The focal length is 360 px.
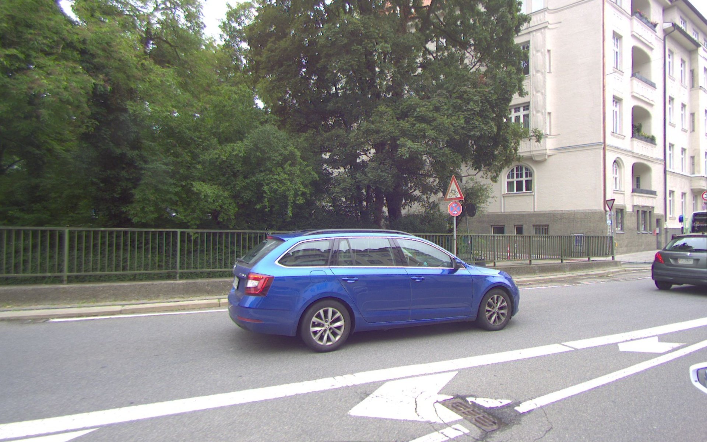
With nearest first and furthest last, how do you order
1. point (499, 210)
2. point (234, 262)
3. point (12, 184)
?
point (234, 262) < point (12, 184) < point (499, 210)

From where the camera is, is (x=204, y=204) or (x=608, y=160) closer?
(x=204, y=204)

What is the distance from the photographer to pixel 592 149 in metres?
22.4

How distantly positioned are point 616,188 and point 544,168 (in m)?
4.67

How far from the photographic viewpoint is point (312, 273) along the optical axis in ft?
14.3

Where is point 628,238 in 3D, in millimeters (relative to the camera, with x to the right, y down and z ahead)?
(18283, 974, 24347)

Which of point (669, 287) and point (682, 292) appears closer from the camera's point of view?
point (682, 292)

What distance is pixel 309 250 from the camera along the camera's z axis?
177 inches

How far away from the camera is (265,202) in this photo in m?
12.3

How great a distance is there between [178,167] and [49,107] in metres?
5.12

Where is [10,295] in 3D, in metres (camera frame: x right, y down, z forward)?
(-5.85, 1.17, 6.14)

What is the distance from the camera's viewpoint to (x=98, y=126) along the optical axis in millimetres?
10630

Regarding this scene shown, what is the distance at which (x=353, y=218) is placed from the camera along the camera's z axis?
16335mm

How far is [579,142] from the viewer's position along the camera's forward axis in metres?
22.8

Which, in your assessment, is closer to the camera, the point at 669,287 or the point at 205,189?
the point at 669,287

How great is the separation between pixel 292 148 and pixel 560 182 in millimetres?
18656

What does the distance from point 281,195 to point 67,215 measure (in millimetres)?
6946

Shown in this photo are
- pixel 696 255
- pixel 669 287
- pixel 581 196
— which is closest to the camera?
pixel 696 255

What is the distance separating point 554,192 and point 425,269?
2227 cm

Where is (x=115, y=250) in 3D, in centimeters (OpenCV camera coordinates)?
(-807, 85, 1214)

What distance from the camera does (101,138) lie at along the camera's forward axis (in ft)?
35.6

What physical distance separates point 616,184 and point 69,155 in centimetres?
2897

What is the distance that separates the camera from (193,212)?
12147mm
